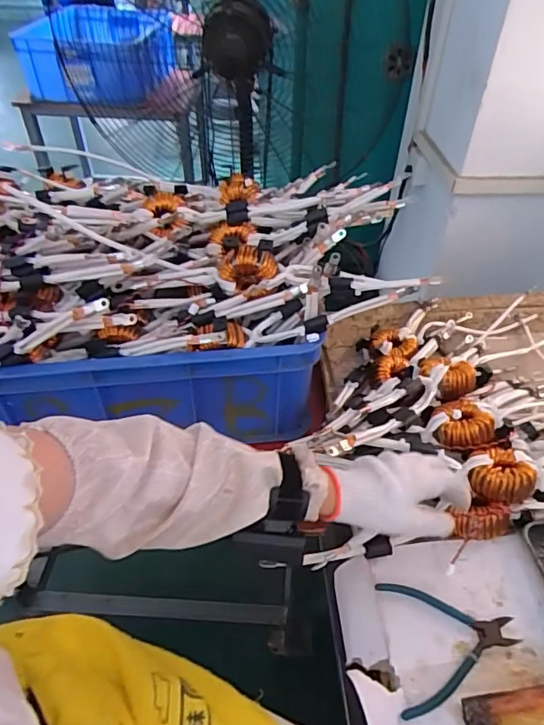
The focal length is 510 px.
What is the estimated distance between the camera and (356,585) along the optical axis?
0.574 metres

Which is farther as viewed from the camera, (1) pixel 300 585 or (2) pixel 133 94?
(2) pixel 133 94

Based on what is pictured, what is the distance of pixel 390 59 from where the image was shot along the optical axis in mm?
1683

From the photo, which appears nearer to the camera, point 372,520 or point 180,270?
point 372,520

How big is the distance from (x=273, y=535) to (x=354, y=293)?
33.4cm

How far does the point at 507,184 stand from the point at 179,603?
130.7cm

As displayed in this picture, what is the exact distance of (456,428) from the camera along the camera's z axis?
63.9cm

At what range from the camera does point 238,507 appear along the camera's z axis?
421mm

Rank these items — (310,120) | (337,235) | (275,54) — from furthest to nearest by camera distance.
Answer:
(310,120) > (275,54) > (337,235)

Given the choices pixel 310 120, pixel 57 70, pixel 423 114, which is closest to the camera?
pixel 310 120

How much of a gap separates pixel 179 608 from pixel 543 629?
2.580 ft

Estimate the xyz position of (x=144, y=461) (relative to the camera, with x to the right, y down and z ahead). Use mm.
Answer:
(-90, 71, 368)

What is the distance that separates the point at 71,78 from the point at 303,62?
3.408 feet

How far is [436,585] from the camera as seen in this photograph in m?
0.554

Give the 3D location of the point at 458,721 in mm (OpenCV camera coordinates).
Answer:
(177, 339, 465)

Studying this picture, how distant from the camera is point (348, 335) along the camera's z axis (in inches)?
35.32

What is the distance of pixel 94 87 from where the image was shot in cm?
182.7

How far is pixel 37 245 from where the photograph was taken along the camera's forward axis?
2.278 ft

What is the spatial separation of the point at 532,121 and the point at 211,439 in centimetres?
133.5

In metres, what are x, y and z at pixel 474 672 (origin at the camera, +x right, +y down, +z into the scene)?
(0.202, 0.309, 0.490)

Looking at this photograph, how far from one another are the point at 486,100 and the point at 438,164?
0.826 feet

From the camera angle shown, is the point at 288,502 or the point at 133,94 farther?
the point at 133,94

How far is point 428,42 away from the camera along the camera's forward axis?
4.782 ft
